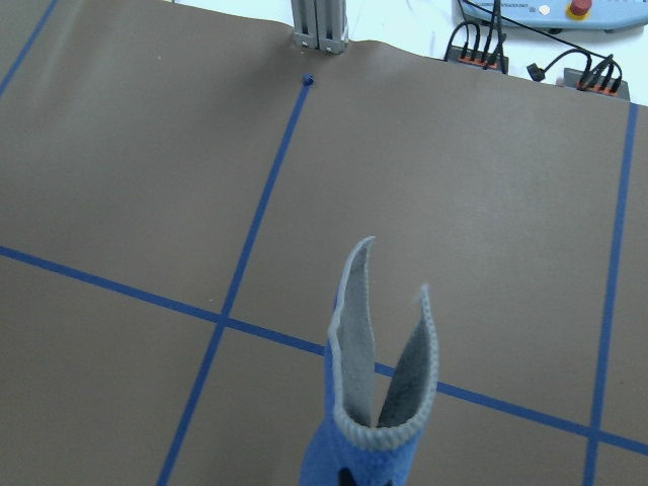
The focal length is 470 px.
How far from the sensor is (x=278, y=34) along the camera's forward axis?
635mm

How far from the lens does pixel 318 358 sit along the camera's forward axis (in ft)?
1.62

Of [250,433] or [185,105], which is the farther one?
[185,105]

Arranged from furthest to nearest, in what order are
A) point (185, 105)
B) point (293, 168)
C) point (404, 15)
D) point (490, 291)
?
point (404, 15), point (185, 105), point (293, 168), point (490, 291)

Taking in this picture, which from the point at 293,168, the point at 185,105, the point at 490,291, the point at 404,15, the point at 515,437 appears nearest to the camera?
the point at 515,437

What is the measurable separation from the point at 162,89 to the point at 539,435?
0.60m

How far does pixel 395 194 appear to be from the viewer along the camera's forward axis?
551mm

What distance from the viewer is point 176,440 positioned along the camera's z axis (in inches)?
18.57

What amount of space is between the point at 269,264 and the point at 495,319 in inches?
9.93

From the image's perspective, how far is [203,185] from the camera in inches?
22.28

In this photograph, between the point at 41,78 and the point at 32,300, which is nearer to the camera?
the point at 32,300

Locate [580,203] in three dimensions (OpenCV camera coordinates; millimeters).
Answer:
(293, -44, 537)

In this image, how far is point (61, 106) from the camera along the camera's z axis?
2.013 ft

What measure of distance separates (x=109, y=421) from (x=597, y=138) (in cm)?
63.7

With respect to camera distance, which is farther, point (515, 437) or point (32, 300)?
point (32, 300)

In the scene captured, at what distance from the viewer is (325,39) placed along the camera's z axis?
0.60 meters

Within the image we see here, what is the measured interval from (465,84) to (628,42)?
1.104 feet

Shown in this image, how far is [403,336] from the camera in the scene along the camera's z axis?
0.50m

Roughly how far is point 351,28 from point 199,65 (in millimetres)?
239

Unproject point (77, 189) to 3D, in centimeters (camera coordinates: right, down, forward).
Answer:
(-30.3, -6.3, 57.2)

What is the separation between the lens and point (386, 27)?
0.74 metres

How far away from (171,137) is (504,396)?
1.598 feet

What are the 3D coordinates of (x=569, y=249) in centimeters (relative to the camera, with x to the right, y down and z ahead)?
(27.1, 0.9, 51.9)
